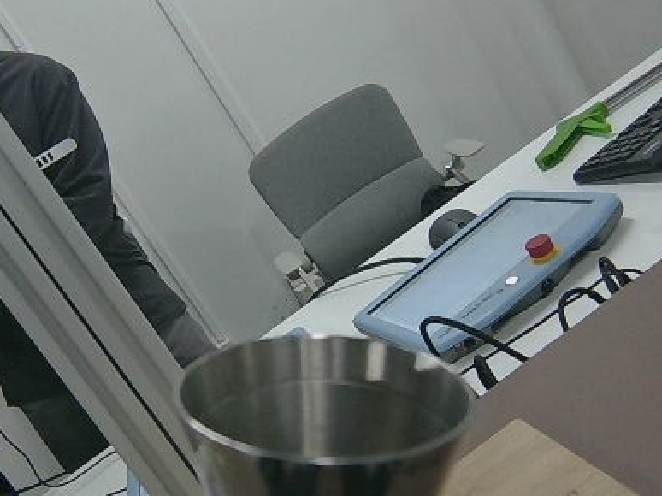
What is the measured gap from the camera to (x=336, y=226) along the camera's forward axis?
6.965 feet

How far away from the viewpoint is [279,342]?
156 mm

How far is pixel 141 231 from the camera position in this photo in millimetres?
2381

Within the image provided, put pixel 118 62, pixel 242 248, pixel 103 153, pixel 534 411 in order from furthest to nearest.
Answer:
pixel 242 248 → pixel 118 62 → pixel 103 153 → pixel 534 411

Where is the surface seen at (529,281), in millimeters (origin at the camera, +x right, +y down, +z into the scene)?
(211, 36, 875)

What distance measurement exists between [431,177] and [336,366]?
6.709ft

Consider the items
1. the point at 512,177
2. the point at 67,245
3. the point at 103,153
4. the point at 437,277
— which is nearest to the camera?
the point at 67,245

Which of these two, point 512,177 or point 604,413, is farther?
point 512,177

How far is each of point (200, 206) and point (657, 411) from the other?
2056mm

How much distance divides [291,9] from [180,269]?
883 millimetres

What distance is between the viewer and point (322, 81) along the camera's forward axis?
2554 mm

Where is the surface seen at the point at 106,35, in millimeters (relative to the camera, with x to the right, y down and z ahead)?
(-657, -626, 2290)

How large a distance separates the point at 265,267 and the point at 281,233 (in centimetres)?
12.1

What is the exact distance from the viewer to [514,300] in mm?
864

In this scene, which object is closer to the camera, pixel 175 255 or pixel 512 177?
pixel 512 177

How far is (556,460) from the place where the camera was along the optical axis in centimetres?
46.8

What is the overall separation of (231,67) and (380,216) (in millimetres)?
707

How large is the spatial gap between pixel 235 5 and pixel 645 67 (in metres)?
1.362

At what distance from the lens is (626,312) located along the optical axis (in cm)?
59.4

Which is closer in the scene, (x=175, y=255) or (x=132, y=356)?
(x=132, y=356)

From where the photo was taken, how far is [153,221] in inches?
94.16

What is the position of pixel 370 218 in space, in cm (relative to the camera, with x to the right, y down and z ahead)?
(10.3, -7.9, 212.8)

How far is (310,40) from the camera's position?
2.522 metres
